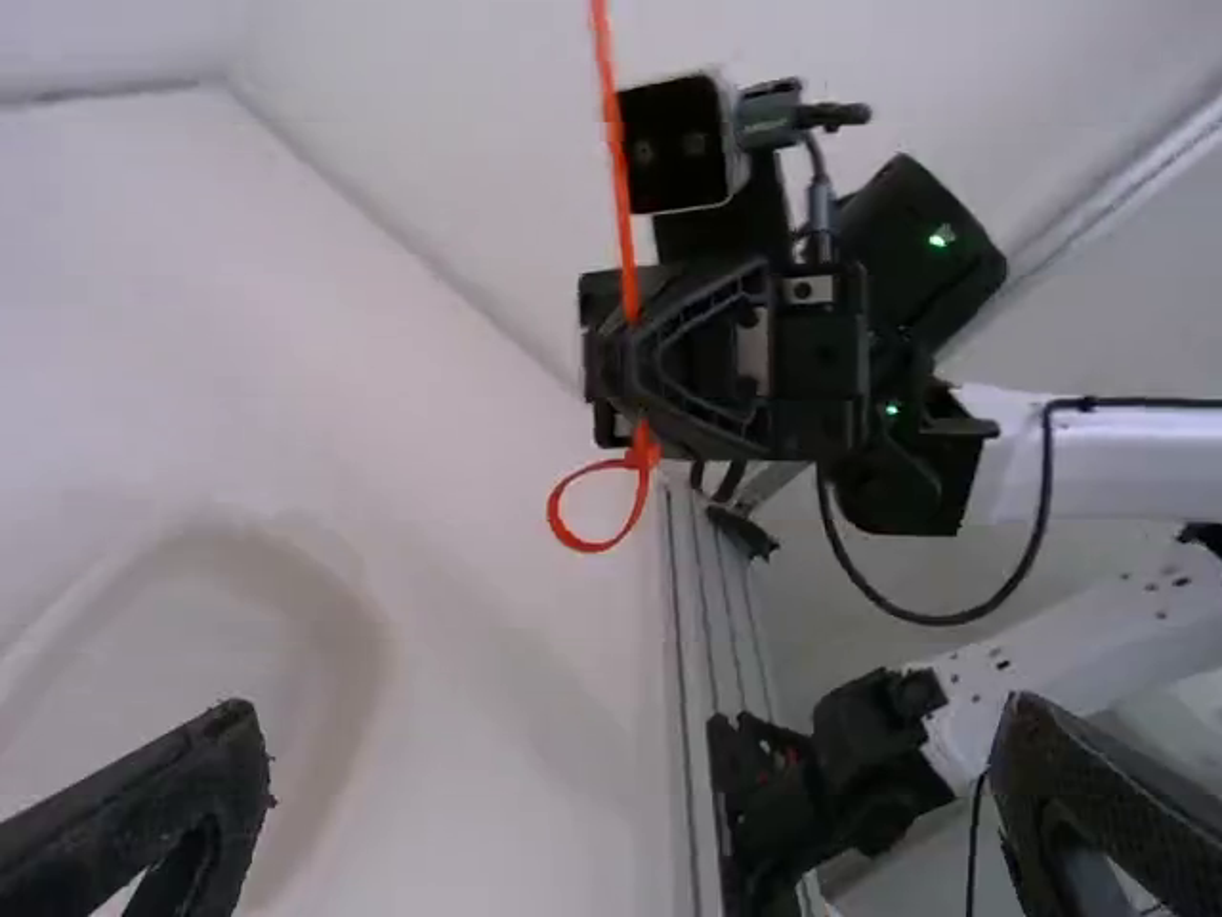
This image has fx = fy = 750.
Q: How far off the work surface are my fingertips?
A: 283 millimeters
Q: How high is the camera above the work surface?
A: 339 millimeters
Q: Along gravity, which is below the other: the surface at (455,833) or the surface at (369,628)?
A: the surface at (455,833)
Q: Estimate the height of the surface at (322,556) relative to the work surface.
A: 41 millimeters
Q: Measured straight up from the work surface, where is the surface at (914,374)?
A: 333 millimeters
